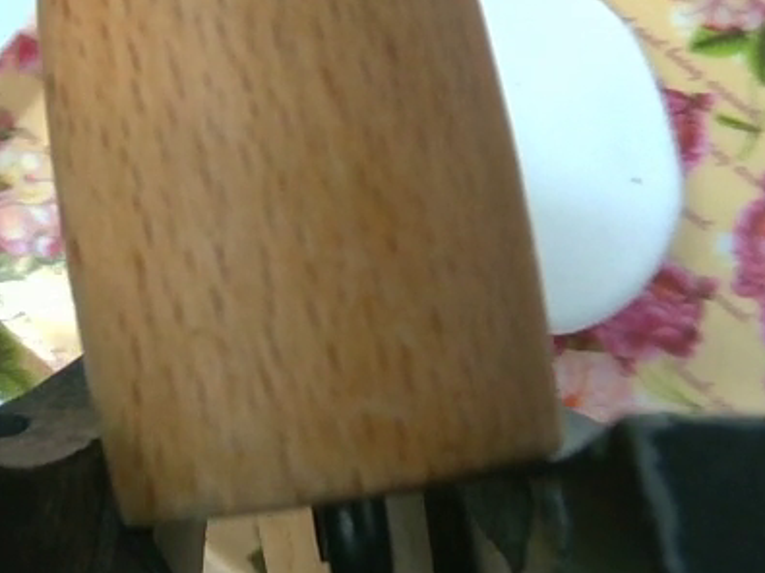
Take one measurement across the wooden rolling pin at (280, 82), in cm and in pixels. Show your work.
Physical size: about 4.0 cm
Endpoints: (51, 121), (489, 48)
Size in pixels = sqrt((489 - 51)^2 + (121 - 48)^2) = 444 px
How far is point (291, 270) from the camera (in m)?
0.065
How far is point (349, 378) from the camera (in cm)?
6.3
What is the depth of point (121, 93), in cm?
7.0
